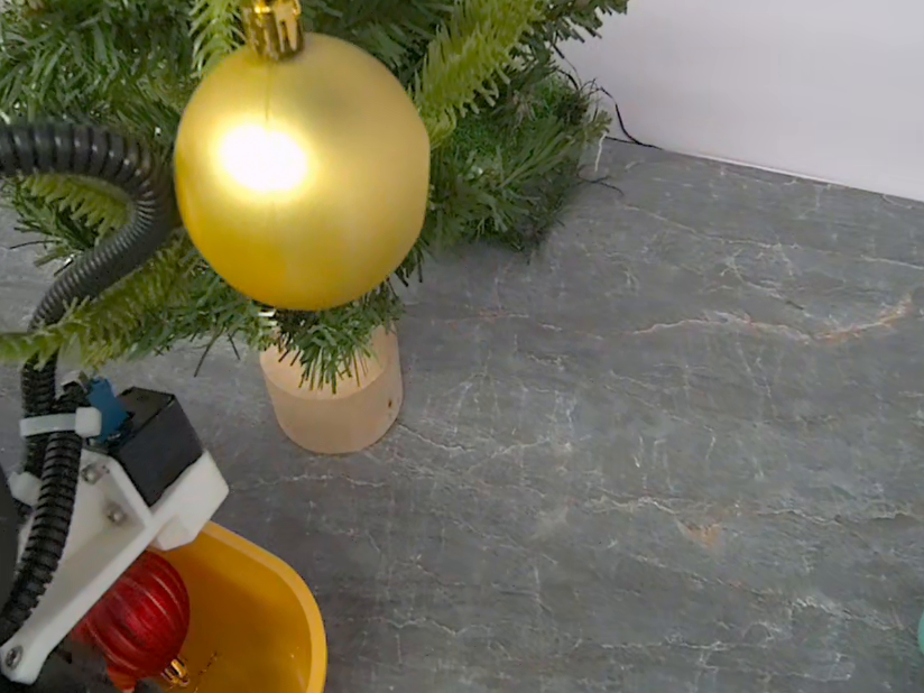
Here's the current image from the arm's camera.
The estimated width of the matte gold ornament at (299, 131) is 5.5 cm.
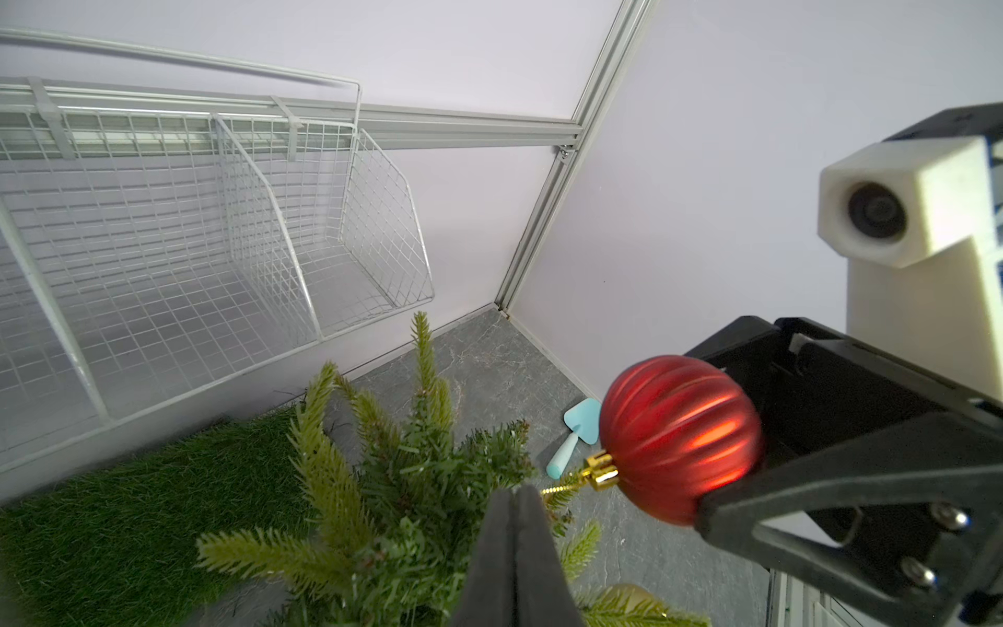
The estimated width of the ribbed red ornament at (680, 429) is 5.1 cm.
